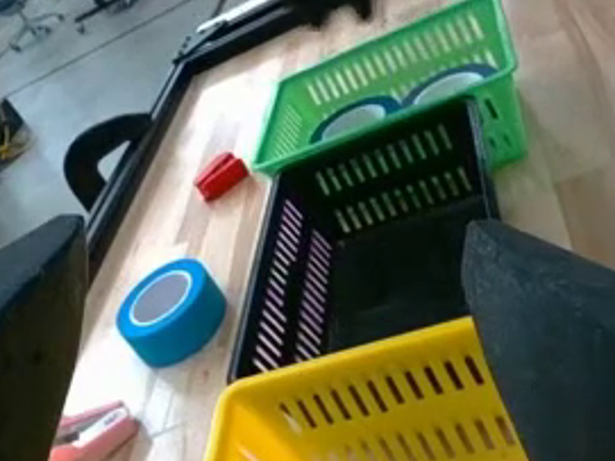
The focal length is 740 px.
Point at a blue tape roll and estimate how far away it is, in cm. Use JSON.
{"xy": [173, 309], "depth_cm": 40.8}
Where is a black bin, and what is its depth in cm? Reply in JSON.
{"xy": [375, 207], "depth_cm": 40.1}
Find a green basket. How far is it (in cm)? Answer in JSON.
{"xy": [450, 39], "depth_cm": 45.9}
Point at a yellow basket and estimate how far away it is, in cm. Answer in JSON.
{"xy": [364, 448], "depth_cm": 27.1}
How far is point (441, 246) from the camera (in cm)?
36.5
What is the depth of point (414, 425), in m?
0.26
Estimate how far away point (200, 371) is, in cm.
39.2
